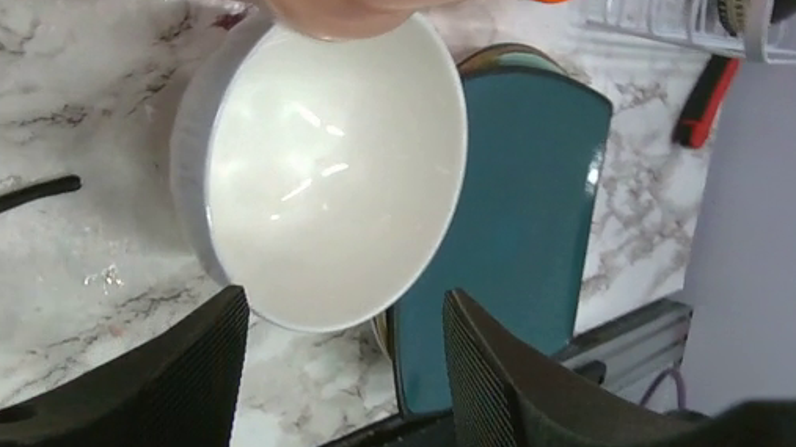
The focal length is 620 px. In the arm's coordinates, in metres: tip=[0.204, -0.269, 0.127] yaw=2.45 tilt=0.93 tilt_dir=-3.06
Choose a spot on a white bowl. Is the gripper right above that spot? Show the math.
White bowl: pixel (335, 168)
Spot straight below the gripper: (209, 242)
Gap right in the picture ≈ 0.085 m
Gap up in the picture ≈ 0.007 m
Picture right, in the arm's axes = (cos(yaw), sin(yaw)) = (cos(2.45), sin(2.45)) = (-0.770, 0.638)
Picture up, in the arm's axes = (-sin(yaw), cos(yaw)) = (-0.638, -0.770)
Move = gap right × picture right + gap up × picture up = 0.085 × (-0.770, 0.638) + 0.007 × (-0.638, -0.770) = (-0.070, 0.049) m
Goal = tip + move = (0.204, -0.269) + (-0.070, 0.049) = (0.134, -0.220) m
Length of the move = √((-0.070)² + 0.049²) = 0.085 m
Lined up (within 0.02 m)? 0.085 ≥ 0.02, so no
